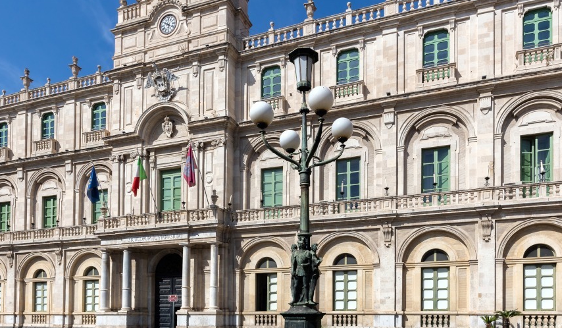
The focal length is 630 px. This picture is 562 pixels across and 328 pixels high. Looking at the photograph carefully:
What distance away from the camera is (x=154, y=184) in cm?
3279

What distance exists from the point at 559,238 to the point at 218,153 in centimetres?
1527

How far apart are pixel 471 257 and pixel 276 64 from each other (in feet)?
42.1

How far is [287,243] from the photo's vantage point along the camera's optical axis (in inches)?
1165

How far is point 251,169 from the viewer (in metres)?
31.5

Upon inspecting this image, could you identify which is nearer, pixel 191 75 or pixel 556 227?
pixel 556 227

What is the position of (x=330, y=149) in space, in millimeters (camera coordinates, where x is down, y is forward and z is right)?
(-713, 30363, 2323)

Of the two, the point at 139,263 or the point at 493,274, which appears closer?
the point at 493,274

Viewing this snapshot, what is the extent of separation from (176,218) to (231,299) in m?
4.66

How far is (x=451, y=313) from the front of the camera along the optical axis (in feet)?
86.4

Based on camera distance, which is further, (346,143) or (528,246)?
(346,143)

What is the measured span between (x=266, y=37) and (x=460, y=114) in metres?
10.4

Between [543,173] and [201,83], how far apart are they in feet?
53.7

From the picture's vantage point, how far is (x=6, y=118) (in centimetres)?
3918

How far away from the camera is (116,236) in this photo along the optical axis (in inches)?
1264

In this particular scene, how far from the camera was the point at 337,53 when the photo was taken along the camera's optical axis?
30.4 metres

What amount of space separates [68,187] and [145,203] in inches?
256

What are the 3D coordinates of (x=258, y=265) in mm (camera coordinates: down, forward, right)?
(4815, 30481, -1066)

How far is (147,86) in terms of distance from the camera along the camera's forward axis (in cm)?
3320

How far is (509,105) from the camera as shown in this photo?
87.0 ft

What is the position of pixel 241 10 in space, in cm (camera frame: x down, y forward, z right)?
(-811, 3310, -207)
